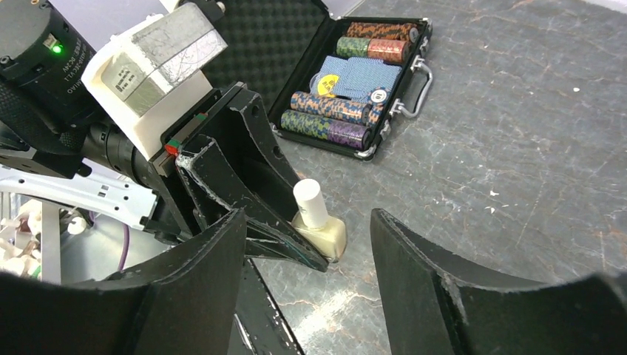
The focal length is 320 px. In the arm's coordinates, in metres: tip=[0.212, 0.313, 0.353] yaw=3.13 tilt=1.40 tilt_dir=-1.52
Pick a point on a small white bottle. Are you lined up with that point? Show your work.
Small white bottle: at (319, 227)
Spot straight below the gripper: (402, 304)
Error right in the picture: about -0.014 m
Error up in the picture: about 0.014 m
Picture right, in the arm's axes = (cos(yaw), sin(yaw)) = (cos(3.13), sin(3.13)) = (-1.000, 0.012)
Picture up, in the arm's axes = (-sin(yaw), cos(yaw)) = (-0.012, -1.000)
Move = error right * picture right + error up * picture up = -0.014 * (-1.000, 0.012) + 0.014 * (-0.012, -1.000) = (0.014, -0.014) m
New position = tip + move = (0.212, 0.313) + (0.014, -0.014) = (0.226, 0.299) m
Length of the move = sqrt(0.014^2 + (-0.014)^2) = 0.01980 m
Lined up (within 0.02 m)? 0.01980 < 0.02, so yes
